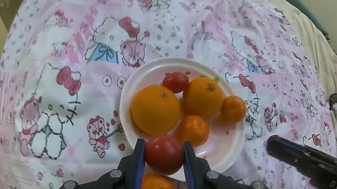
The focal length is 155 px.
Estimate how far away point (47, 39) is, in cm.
19.6
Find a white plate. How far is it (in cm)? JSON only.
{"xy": [233, 145], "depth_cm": 21.5}
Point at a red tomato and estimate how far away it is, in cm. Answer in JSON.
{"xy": [163, 154], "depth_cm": 9.8}
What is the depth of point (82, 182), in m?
0.15
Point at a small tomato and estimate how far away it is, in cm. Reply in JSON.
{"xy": [175, 82], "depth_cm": 21.2}
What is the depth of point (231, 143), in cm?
21.9
